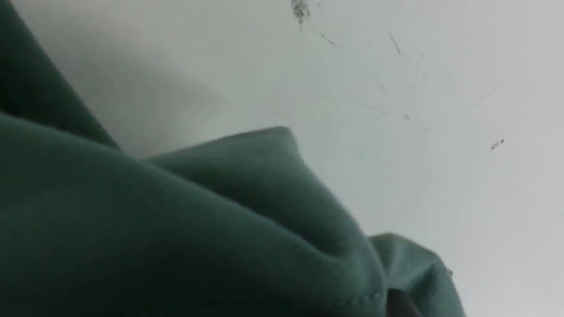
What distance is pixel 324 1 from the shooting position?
9.05 inches

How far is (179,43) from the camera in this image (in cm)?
22.0

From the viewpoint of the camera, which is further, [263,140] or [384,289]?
[263,140]

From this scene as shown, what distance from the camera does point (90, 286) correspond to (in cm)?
13.2

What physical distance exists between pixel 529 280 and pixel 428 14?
104 mm

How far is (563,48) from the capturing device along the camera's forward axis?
0.244 meters

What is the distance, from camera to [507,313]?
229 millimetres

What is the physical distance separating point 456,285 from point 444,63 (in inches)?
3.15

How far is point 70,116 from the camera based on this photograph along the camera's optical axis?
0.680 ft

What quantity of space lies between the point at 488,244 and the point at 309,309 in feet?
0.467

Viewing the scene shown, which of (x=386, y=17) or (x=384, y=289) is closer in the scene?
(x=384, y=289)

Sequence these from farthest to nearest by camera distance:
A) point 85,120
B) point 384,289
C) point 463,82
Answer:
point 463,82 > point 85,120 > point 384,289

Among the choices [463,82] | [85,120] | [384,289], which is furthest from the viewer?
[463,82]

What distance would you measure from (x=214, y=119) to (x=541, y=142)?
12.1cm

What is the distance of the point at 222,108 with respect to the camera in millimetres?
220

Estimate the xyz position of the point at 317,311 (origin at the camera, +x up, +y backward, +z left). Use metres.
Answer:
(-0.024, -0.104, -0.006)

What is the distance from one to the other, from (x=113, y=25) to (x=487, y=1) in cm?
13.3

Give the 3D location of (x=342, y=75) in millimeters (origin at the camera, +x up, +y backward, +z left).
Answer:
(29, -228, -21)

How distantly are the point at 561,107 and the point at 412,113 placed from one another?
6.0 cm

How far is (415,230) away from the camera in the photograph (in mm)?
226

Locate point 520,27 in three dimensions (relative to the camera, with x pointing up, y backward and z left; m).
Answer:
(0.049, -0.242, -0.090)

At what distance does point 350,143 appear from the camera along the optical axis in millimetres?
226

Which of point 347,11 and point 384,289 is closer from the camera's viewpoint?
point 384,289
